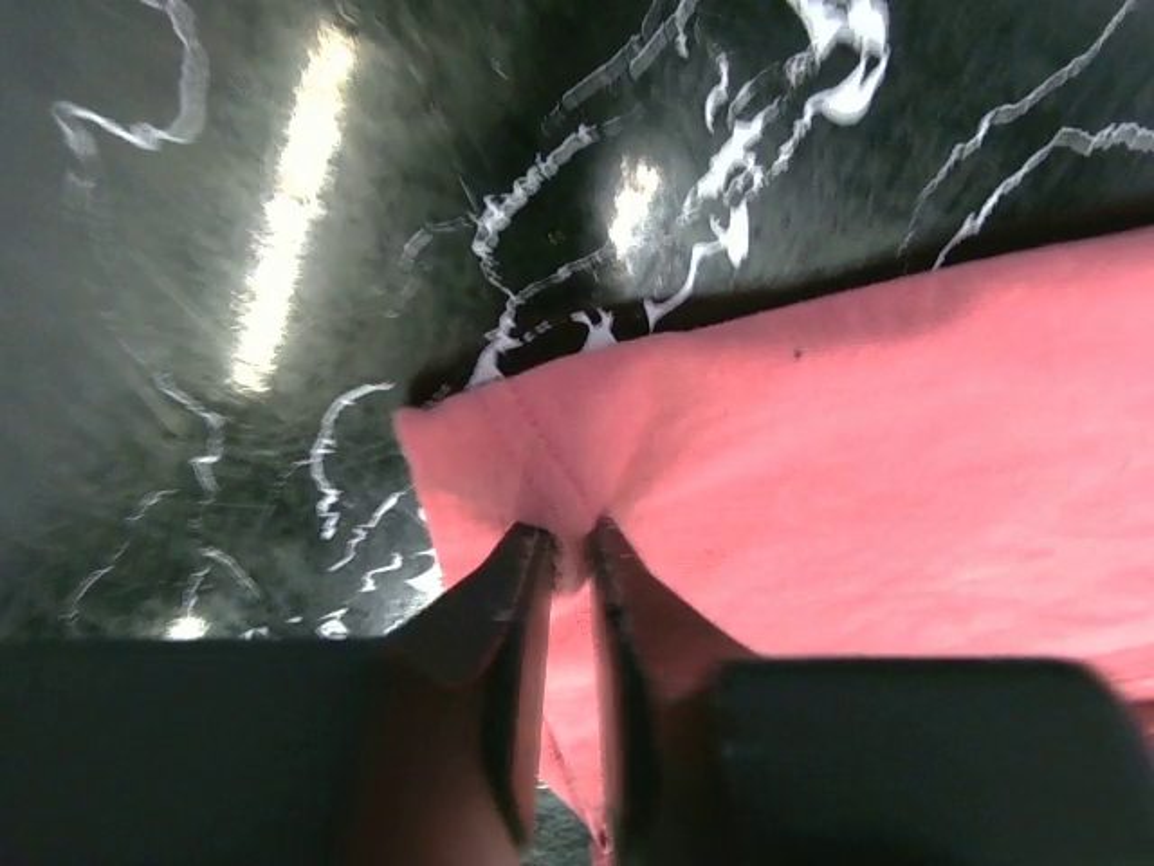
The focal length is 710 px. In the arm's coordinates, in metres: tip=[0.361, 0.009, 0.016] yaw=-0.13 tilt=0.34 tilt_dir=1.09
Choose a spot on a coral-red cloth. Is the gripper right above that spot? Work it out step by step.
Coral-red cloth: at (904, 468)
Where the gripper would land: (569, 525)
Gap right in the picture ≈ 0.072 m
Gap up in the picture ≈ 0.010 m
Picture right, in the arm's axes = (cos(yaw), sin(yaw)) = (cos(-0.13), sin(-0.13)) = (0.992, -0.130)
Picture up, in the arm's axes = (-sin(yaw), cos(yaw)) = (0.130, 0.992)
Move = gap right * picture right + gap up * picture up = 0.072 * (0.992, -0.130) + 0.010 * (0.130, 0.992) = (0.073, 0.001) m
Target = tip + move = (0.361, 0.009) + (0.073, 0.001) = (0.434, 0.010) m
Length of the move = sqrt(0.073^2 + 0.001^2) = 0.073 m
Lined up (within 0.02 m)? 0.073 >= 0.02, so no
